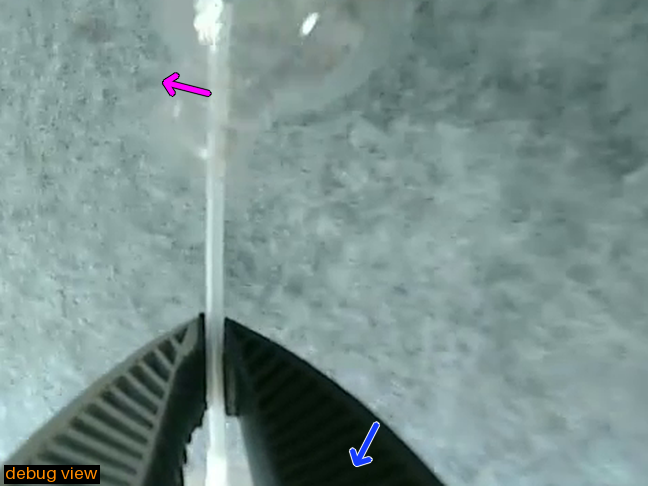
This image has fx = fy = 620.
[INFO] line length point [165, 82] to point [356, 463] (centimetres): 15.1
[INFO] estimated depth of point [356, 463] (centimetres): 8.9
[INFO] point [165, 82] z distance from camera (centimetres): 20.1
